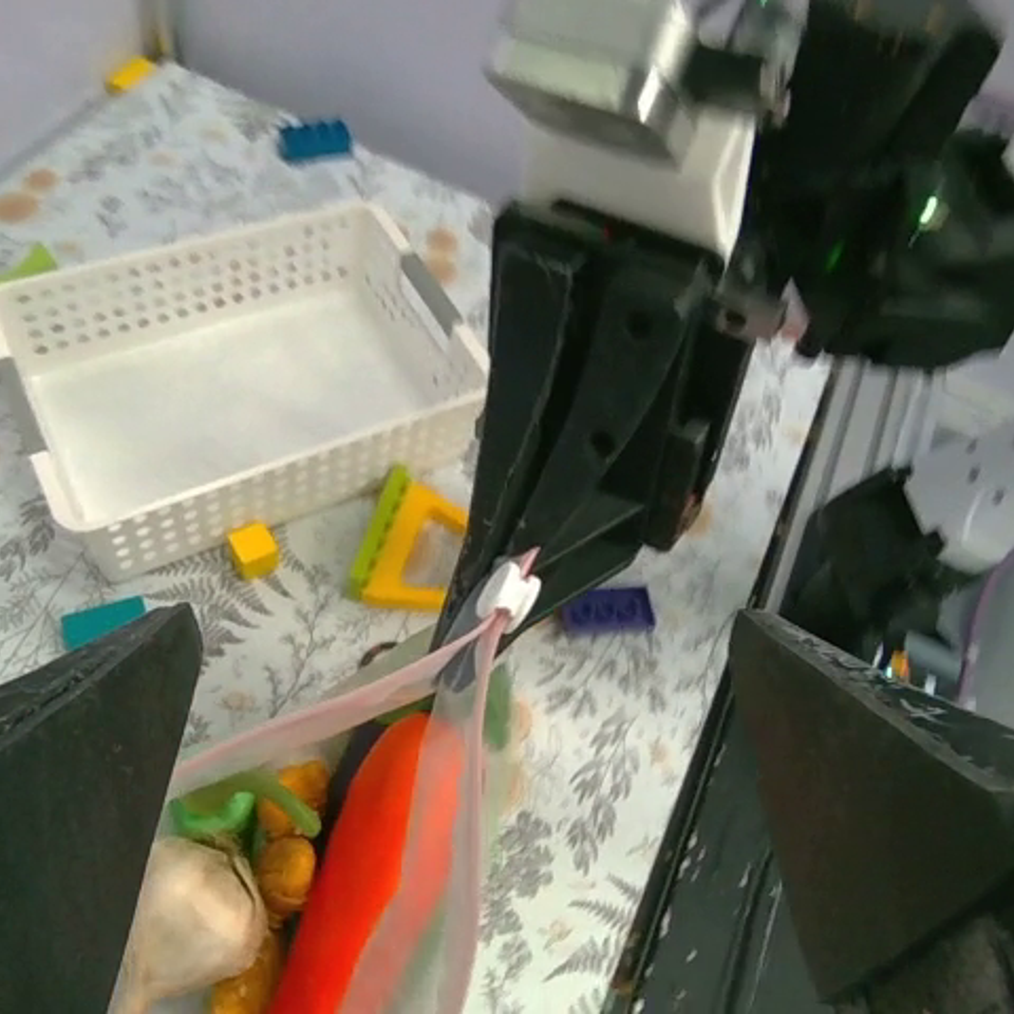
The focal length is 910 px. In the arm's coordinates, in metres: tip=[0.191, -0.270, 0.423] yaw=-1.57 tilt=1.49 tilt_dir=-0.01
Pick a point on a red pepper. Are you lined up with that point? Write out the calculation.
Red pepper: at (360, 877)
Where the gripper would land if it went straight down: (387, 873)
Gap right in the picture: about -0.008 m
Gap up in the picture: about 0.001 m
Picture right, in the arm's axes = (cos(yaw), sin(yaw)) = (cos(-1.57), sin(-1.57)) = (0.001, -1.000)
Picture up, in the arm's axes = (-sin(yaw), cos(yaw)) = (1.000, 0.001)
Move = gap right * picture right + gap up * picture up = -0.008 * (0.001, -1.000) + 0.001 * (1.000, 0.001) = (0.001, 0.008) m
New position = tip + move = (0.191, -0.270) + (0.001, 0.008) = (0.192, -0.262) m
Length of the move = sqrt(0.001^2 + 0.008^2) = 0.008 m
Lined up (within 0.02 m)? 0.008 < 0.02, so yes
